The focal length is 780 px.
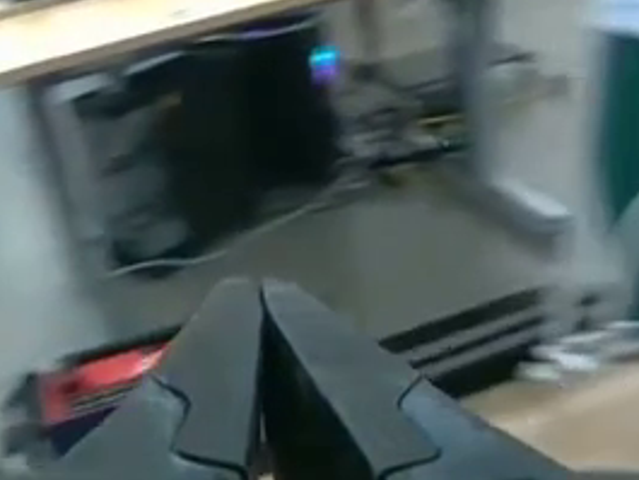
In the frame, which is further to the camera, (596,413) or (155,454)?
(596,413)

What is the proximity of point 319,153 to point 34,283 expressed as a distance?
1.032m

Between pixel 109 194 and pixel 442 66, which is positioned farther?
pixel 442 66

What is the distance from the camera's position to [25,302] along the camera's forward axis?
2298 millimetres

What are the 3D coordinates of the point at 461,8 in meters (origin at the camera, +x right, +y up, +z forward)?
(0.386, 0.645, 2.216)

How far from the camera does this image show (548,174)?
249.0cm

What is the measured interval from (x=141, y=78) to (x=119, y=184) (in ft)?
1.072

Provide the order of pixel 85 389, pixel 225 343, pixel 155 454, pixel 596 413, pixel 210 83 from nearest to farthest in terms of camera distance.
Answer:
pixel 155 454
pixel 225 343
pixel 596 413
pixel 85 389
pixel 210 83

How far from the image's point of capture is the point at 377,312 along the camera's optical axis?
6.508 feet

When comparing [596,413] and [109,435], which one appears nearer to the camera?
[109,435]

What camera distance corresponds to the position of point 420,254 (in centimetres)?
219.9

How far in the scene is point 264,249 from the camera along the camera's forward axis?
2.352 meters

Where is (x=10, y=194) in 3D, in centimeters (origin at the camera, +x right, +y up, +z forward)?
(-129.0, 18.7, 311.0)

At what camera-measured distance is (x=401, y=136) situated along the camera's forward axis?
2776mm

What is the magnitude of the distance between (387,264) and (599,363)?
5.839 feet

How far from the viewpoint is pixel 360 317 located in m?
1.983

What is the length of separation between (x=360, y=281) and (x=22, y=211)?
1517 millimetres

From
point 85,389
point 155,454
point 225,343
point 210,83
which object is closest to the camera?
point 155,454

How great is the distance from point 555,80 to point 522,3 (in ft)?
3.333

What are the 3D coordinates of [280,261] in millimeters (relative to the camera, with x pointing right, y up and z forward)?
(-119, -59, 2265)

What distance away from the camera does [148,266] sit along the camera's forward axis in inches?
90.50

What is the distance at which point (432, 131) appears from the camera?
2.753 metres

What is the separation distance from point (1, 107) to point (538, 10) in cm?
297.5
